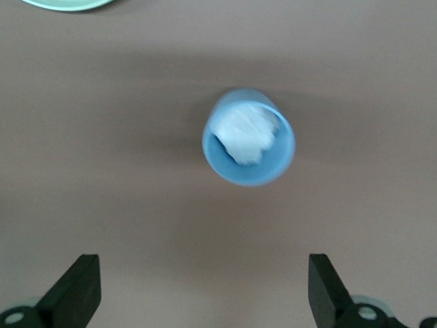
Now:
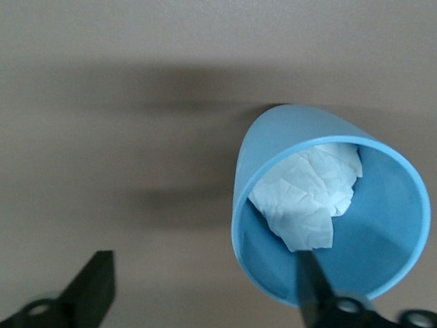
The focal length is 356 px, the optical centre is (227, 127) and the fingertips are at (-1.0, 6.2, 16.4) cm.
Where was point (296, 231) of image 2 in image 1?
[241, 154]
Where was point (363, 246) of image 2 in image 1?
[274, 161]
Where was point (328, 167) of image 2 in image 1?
[259, 121]
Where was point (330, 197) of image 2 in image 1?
[261, 138]
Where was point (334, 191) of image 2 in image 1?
[263, 135]
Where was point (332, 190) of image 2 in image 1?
[262, 134]
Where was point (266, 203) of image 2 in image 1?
[225, 139]
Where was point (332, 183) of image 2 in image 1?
[261, 130]
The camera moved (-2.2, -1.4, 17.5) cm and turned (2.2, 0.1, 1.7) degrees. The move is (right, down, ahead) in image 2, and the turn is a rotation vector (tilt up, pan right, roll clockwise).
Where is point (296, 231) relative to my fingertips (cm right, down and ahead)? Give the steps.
In image 1: (241, 154)
Lens distortion: small
With the camera's turn undone = (241, 154) rotated by (-2.2, -0.1, -1.7) degrees = (241, 167)
Shift in y = 167 − 231 = -64 px
Pixels from centre = 167 − 127 = 40 px
Depth = (focal length × move down − pixels from centre × move ahead) ÷ shift = (356 × (-1.4) − 40 × 17.5) ÷ (-64) = (-498.4 − 700) ÷ (-64) = -1198.4 ÷ (-64) = 18.7 cm
Right of the camera = (x − centre x) × depth ÷ focal length = (296 − 227) × 18.7 ÷ 356 = 3.6 cm
Down from the camera = (y − centre y) × depth ÷ focal length = (231 − 127) × 18.7 ÷ 356 = 5.5 cm
From the fingertips = (right, down, depth) − fingertips = (3.6, 5.5, 18.7) − (-1.0, 6.2, 16.4) = (4.6, -0.7, 2.3) cm
Between the fingers? no
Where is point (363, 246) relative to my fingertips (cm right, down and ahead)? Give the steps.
In image 1: (274, 161)
Lens distortion: small
With the camera's turn undone = (274, 161) rotated by (-2.2, -0.1, -1.7) degrees = (275, 173)
Shift in x = 275 − 363 = -88 px
Pixels from centre = 275 − 227 = 48 px
Depth = (focal length × move right − pixels from centre × move ahead) ÷ shift = (356 × (-2.2) − 48 × 17.5) ÷ (-88) = (-783.2 − 840) ÷ (-88) = -1623.2 ÷ (-88) = 18.4 cm
Right of the camera = (x − centre x) × depth ÷ focal length = (363 − 227) × 18.4 ÷ 356 = 7.0 cm
Down from the camera = (y − centre y) × depth ÷ focal length = (246 − 127) × 18.4 ÷ 356 = 6.2 cm
From the fingertips = (right, down, depth) − fingertips = (7.0, 6.2, 18.4) − (-1.0, 6.2, 16.4) = (8.0, 0.0, 2.0) cm
Between the fingers? no
